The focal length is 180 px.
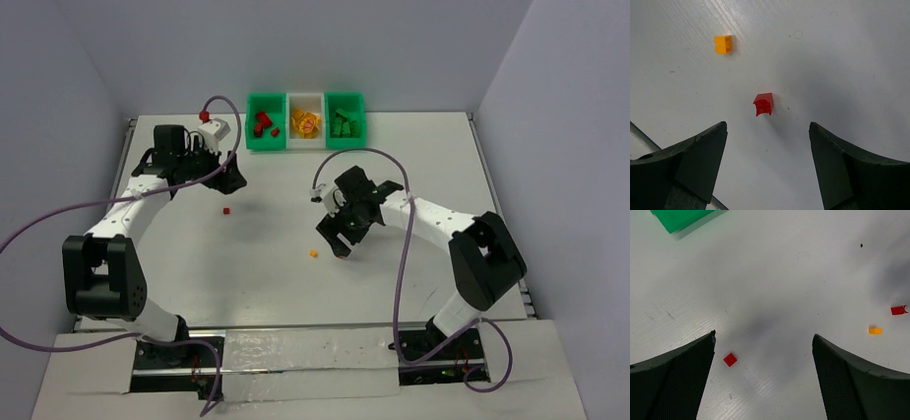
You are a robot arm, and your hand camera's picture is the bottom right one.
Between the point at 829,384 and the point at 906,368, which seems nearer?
the point at 829,384

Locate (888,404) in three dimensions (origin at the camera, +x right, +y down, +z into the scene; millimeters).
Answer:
(39, 29, 56)

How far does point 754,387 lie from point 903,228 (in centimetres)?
45.9

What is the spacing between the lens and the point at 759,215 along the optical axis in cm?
31.7

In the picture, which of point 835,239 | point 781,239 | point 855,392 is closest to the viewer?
point 855,392

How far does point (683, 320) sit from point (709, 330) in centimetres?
4.4

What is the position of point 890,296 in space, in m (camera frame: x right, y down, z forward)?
(0.251, -0.038, 0.362)

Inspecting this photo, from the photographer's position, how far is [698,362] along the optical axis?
0.12 m

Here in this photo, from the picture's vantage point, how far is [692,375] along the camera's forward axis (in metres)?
0.11

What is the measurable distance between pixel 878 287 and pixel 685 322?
0.37m

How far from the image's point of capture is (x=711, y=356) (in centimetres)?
14.3

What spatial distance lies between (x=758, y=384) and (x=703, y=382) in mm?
179

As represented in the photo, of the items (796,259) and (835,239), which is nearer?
(796,259)

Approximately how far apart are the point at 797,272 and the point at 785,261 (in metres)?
0.03

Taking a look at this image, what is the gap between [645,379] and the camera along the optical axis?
0.07 m

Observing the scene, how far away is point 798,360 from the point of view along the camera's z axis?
30.8cm

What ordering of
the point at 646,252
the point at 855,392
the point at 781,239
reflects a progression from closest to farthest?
the point at 855,392
the point at 646,252
the point at 781,239

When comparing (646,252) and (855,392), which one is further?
(646,252)

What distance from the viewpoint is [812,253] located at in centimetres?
33.3

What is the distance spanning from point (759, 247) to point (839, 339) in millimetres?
225

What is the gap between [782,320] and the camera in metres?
0.31

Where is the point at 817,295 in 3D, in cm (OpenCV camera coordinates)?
(8.9, -3.7, 32.7)

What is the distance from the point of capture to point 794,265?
12.70 inches
